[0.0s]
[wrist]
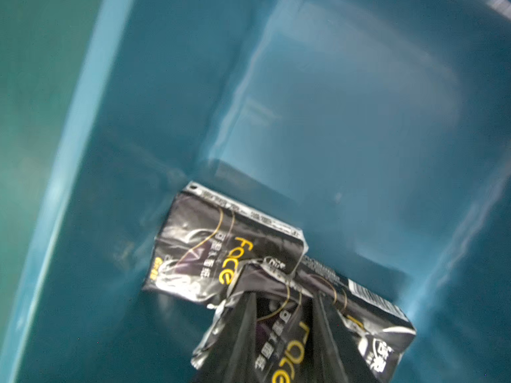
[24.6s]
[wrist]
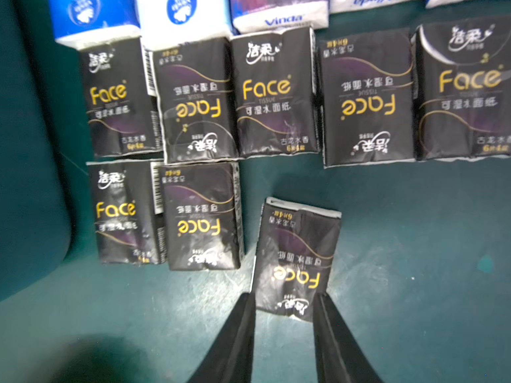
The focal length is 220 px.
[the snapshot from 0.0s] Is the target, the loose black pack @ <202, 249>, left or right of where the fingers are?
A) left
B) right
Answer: A
